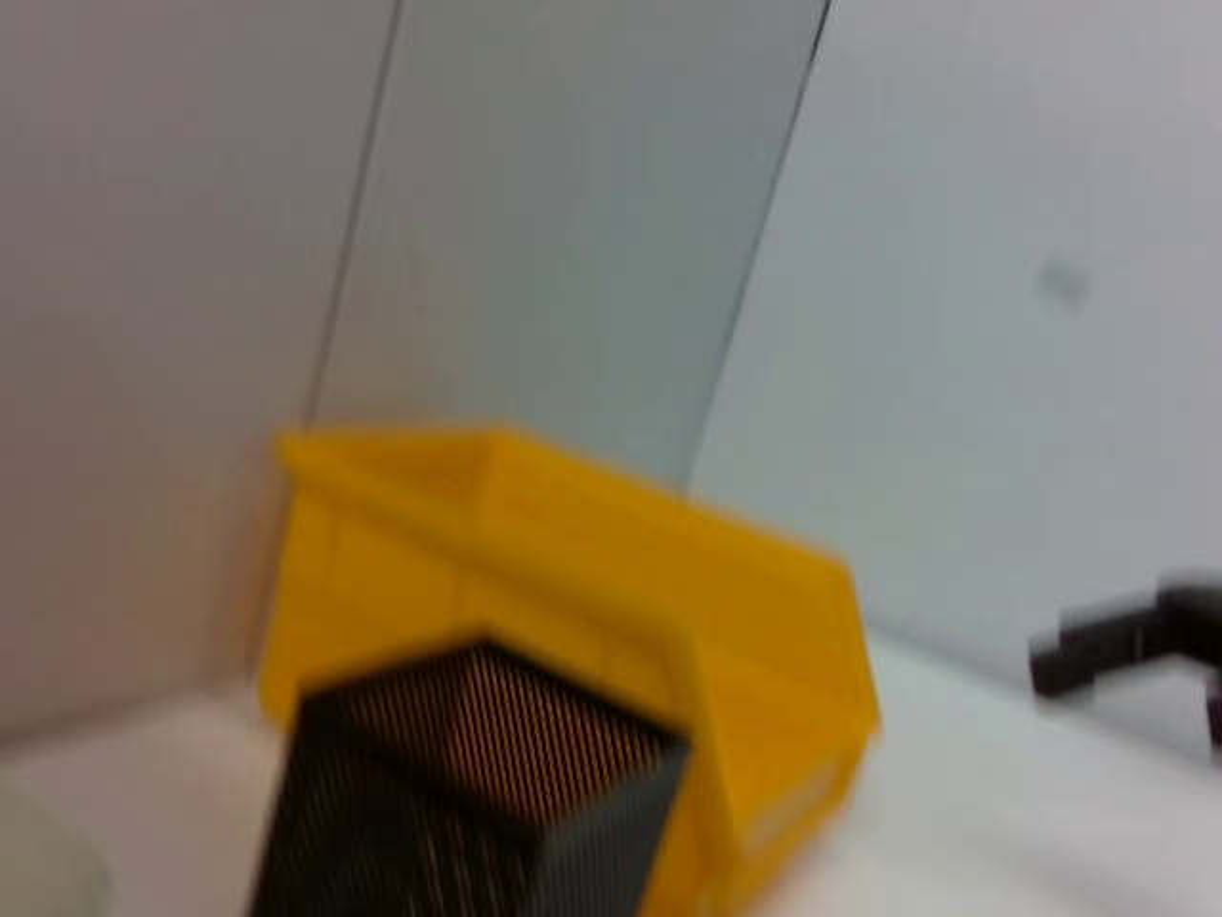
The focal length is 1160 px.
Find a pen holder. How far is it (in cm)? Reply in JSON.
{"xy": [457, 784], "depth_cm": 25.5}
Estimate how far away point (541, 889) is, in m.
0.25
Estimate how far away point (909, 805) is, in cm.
56.0
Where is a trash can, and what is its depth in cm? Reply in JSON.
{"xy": [571, 574], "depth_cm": 37.8}
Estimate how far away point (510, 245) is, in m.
0.55
